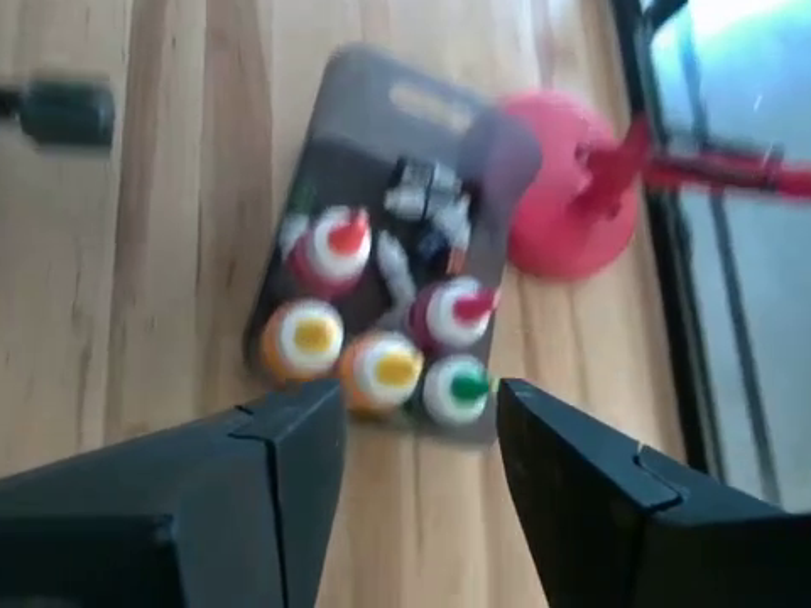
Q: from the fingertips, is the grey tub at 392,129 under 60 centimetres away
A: Yes.
